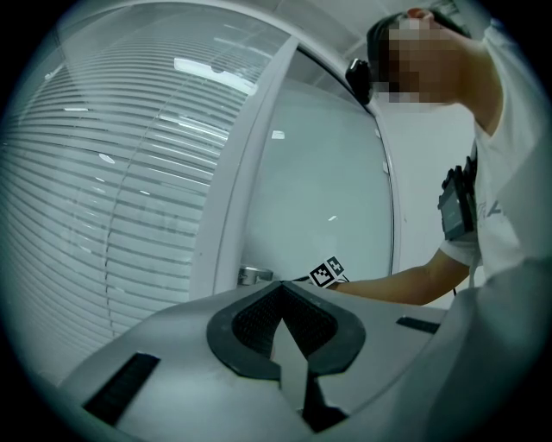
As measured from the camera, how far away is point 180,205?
0.567 feet

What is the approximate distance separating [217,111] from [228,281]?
0.319 metres

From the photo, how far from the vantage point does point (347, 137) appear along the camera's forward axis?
0.538 metres

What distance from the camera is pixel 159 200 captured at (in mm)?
158

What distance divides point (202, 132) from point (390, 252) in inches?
40.19

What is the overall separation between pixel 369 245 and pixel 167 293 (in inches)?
27.64

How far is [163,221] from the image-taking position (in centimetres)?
15.9

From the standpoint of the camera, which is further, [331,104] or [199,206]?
[331,104]

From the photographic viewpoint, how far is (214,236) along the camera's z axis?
188 mm

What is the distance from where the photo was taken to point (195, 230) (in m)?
0.180

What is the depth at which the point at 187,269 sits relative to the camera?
16.9 cm

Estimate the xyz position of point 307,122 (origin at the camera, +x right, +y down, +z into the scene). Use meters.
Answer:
(0.117, -0.385, 0.434)

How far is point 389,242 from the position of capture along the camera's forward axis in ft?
2.133

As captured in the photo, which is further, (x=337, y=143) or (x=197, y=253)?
(x=337, y=143)

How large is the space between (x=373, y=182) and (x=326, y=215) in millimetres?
413

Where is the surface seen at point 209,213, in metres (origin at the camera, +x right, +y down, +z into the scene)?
(-0.107, -0.010, 0.189)

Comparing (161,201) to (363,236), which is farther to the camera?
(363,236)

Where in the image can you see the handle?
(253,274)
